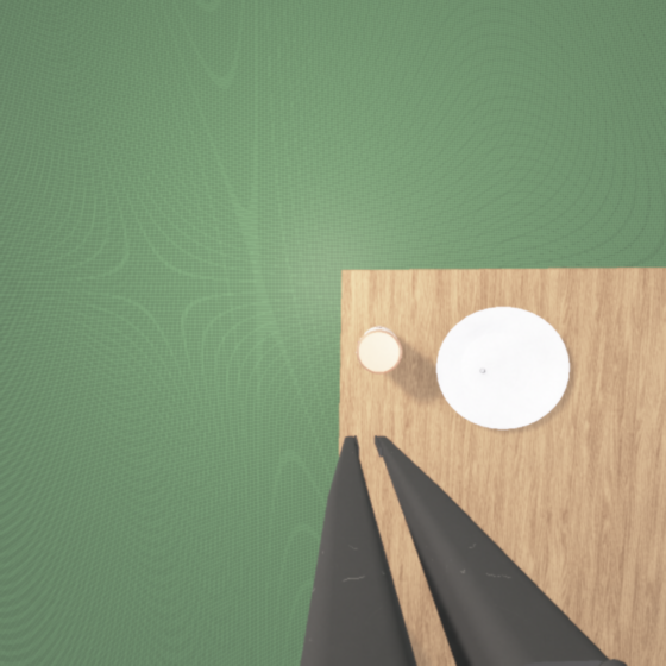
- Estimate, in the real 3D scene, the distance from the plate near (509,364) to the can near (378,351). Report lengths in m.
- 0.26 meters
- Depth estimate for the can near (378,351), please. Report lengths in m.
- 0.43 meters
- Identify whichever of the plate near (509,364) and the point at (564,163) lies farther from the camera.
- The point at (564,163)
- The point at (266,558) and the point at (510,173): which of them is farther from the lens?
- The point at (266,558)
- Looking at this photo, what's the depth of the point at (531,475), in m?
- 0.52 meters
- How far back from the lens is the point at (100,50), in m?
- 1.52 meters
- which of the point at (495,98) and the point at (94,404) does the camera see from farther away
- The point at (94,404)
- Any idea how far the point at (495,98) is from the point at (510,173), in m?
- 0.32 meters
